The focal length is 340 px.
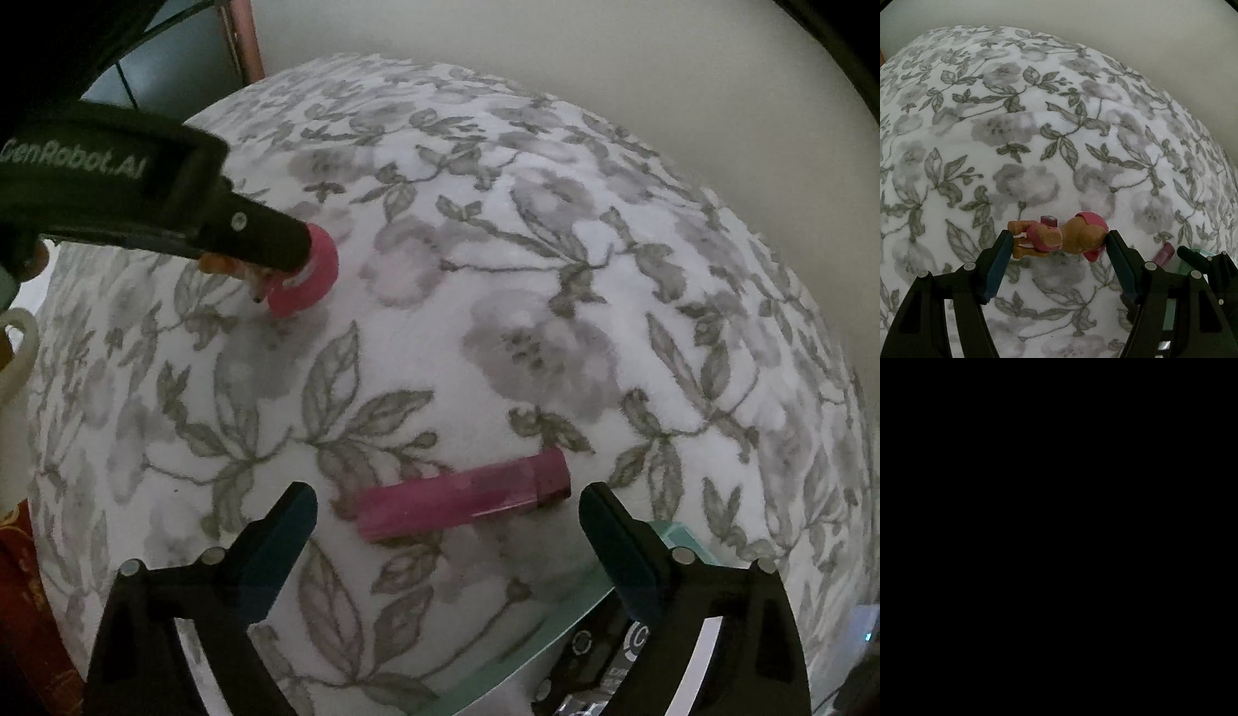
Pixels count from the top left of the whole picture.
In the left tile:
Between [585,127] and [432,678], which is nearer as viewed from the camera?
[432,678]

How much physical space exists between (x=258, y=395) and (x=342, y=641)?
112 millimetres

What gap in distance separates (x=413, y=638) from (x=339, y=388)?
106 mm

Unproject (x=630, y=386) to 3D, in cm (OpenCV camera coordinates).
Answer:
(8.3, -0.1, 13.6)

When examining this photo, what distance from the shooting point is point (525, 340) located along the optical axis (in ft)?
0.476

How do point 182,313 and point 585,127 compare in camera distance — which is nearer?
point 182,313

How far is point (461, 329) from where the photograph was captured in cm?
14.8

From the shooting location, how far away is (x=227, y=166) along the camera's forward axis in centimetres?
22.2

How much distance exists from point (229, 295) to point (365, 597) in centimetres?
17.1

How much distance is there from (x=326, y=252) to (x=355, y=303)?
41mm

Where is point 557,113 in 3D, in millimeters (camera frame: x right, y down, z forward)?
(113, -279, 246)

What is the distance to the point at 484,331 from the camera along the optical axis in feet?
0.484

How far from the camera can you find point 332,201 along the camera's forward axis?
187 mm

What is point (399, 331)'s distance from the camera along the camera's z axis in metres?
0.148

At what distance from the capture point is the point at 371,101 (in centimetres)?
26.0

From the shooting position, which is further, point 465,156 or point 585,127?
point 585,127

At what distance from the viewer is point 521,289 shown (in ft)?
0.507
